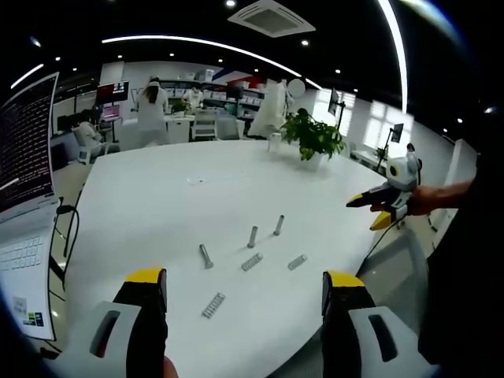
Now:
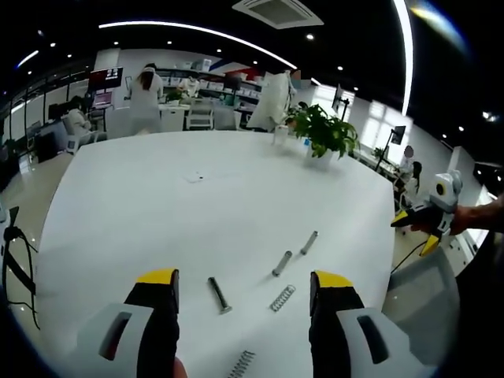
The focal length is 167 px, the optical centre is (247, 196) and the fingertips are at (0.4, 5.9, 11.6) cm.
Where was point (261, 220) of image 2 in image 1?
[245, 211]
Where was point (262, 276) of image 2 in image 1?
[239, 247]
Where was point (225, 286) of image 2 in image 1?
[210, 251]
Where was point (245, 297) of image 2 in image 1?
[224, 259]
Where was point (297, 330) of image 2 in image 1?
[261, 286]
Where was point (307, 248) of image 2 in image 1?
[279, 230]
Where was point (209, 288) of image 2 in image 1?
[198, 252]
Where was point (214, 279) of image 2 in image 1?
[203, 245]
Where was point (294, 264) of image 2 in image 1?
[267, 241]
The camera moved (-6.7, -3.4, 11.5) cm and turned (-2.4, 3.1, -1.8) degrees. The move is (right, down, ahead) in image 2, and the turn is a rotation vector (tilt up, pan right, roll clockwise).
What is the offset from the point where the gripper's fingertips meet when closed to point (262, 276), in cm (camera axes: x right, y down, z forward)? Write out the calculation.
Match in image 1: (239, 247)
Lens distortion: too large to triangulate
Estimated depth ≈ 25.6 cm
Right of the camera ≈ 2.5 cm
Down from the camera ≈ 13.3 cm
From the fingertips = (right, down, depth) - fingertips = (2.5, 13.3, 25.6) - (0.4, 5.9, 11.6) = (2.1, 7.4, 14.0) cm
Would closing now pinch that exact spot? no
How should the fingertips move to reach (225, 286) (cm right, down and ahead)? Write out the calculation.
Match in image 1: (210, 251)
Lens distortion: too large to triangulate
Estimated depth ≈ 22.6 cm
Right of the camera ≈ -3.4 cm
Down from the camera ≈ 13.7 cm
From the fingertips = (right, down, depth) - fingertips = (-3.4, 13.7, 22.6) - (0.4, 5.9, 11.6) = (-3.8, 7.8, 11.0) cm
Would closing now pinch that exact spot? no
